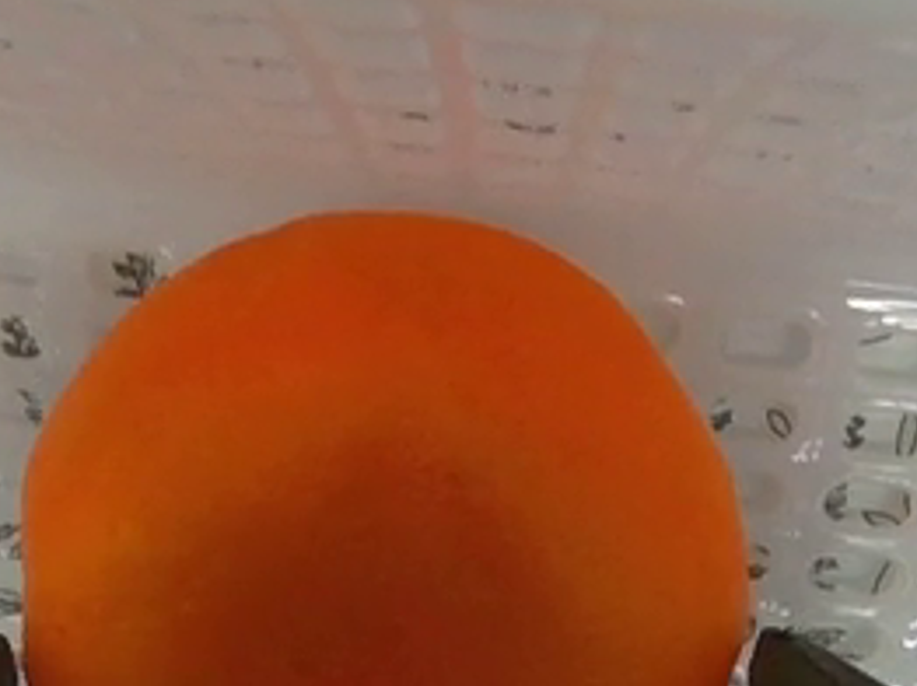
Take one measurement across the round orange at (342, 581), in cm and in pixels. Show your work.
Physical span ≈ 7.1 cm
Edge pixels: (26, 581), (747, 581)
Span in pixels = 747 - 26 = 721 px
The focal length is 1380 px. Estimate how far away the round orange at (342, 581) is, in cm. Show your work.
Distance = focal length · physical span / span in pixels = 1380 · 7.1 / 721 = 13.6 cm
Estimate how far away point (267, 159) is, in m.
0.158
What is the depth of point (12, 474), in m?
0.183
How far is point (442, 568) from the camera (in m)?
0.125
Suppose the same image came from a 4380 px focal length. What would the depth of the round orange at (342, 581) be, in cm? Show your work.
Distance = focal length · physical span / span in pixels = 4380 · 7.1 / 721 = 43.1 cm
